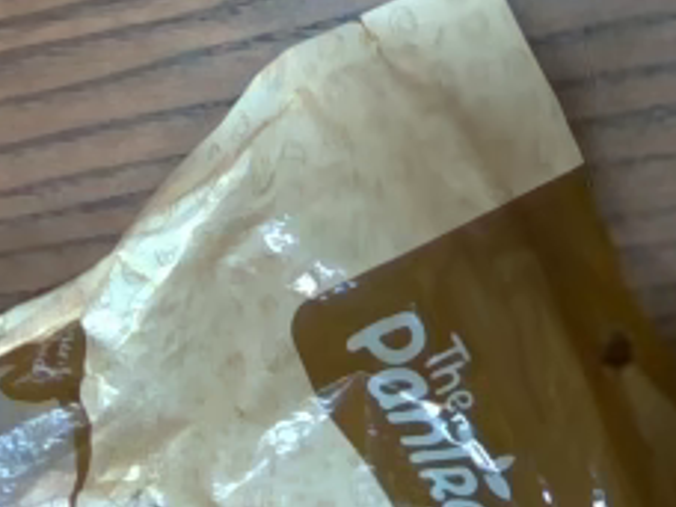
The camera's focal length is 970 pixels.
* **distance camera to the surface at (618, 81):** 19.1 cm
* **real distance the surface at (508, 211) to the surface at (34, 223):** 10.9 cm
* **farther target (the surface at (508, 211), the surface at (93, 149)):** the surface at (93, 149)
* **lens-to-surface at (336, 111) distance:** 17.3 cm
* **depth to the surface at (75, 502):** 18.1 cm
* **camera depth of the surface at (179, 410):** 17.7 cm
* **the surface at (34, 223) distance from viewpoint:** 21.9 cm
